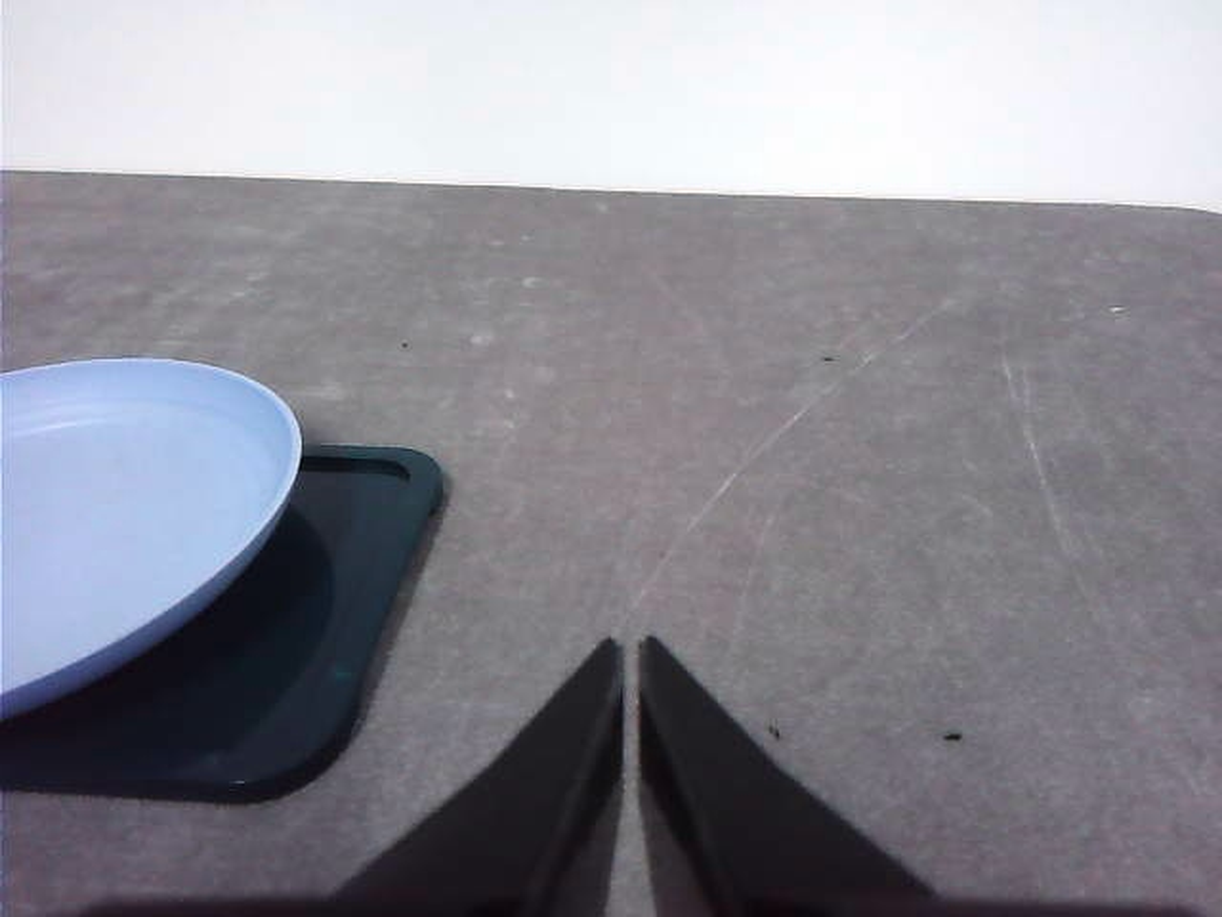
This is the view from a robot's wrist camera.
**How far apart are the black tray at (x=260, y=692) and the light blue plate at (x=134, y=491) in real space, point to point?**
~12.3 centimetres

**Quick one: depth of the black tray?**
~26.2 centimetres

